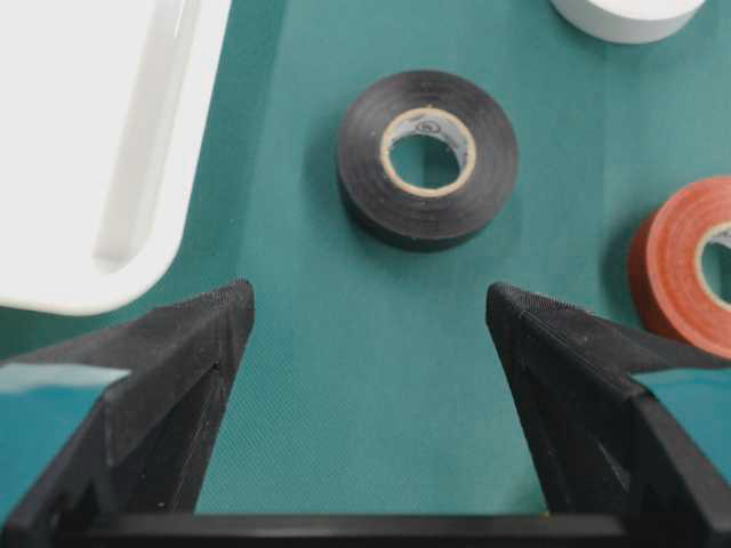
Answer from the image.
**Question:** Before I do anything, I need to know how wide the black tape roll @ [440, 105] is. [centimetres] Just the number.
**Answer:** 6.9

